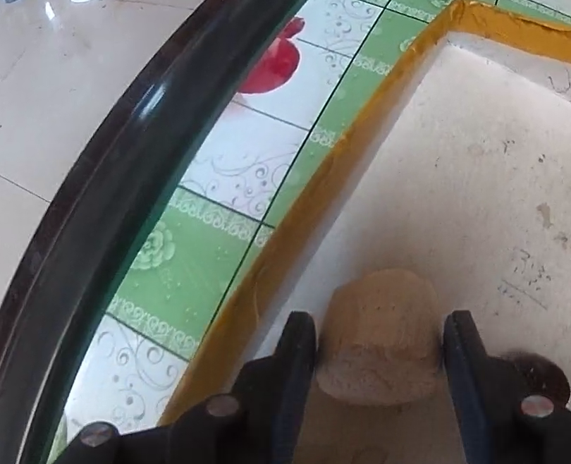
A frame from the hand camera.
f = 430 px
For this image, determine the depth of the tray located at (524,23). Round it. 16 cm.
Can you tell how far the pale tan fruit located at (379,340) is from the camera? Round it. 11 cm.
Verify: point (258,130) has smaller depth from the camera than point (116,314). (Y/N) N.
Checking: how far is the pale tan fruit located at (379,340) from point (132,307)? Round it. 10 cm.
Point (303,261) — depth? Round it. 15 cm.
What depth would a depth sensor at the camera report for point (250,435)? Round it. 8 cm.
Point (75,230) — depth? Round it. 17 cm.
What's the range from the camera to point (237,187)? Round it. 18 cm.
